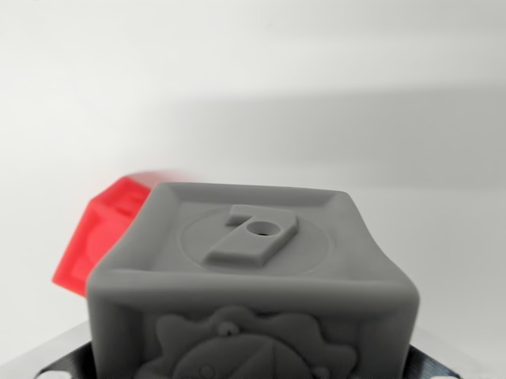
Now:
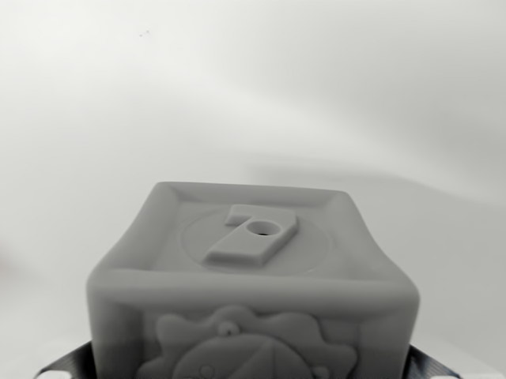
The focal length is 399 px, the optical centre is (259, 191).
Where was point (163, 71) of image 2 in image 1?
[285, 45]
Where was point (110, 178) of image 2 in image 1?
[275, 125]
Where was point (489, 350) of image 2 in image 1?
out of view
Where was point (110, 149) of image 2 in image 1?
[270, 107]
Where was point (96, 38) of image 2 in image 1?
[241, 43]
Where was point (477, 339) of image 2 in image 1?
out of view
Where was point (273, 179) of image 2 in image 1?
[373, 82]
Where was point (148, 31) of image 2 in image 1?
[269, 26]
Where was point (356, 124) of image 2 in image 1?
[413, 24]
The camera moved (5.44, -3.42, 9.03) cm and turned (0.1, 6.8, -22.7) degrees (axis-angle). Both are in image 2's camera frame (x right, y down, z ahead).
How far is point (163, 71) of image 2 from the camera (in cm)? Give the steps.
Match in image 1: (285, 45)
Lens distortion: small
Without the rotation = (285, 45) rotated by (-0.1, -6.8, 22.7) degrees = (293, 59)
Disparity in x = 293 - 163 = 130 px
Pixels from centre = 293 - 259 = 34 px
Depth = (focal length · move right - pixels from centre · move ahead) / disparity = (399 · 5.44 - 34 · 9.03) / 130 = (2170.56 - 307.02) / 130 = 1863.54 / 130 = 14.3 cm
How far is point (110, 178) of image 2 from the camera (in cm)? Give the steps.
Match in image 1: (275, 125)
Lens distortion: small
Without the rotation = (275, 125) rotated by (-0.1, -6.8, 22.7) degrees = (253, 128)
Disparity in x = 253 - 110 = 143 px
Pixels from centre = 253 - 259 = -6 px
Depth = (focal length · move right - pixels from centre · move ahead) / disparity = (399 · 5.44 - (-6) · 9.03) / 143 = (2170.56 - (-54.18)) / 143 = 2224.74 / 143 = 15.6 cm
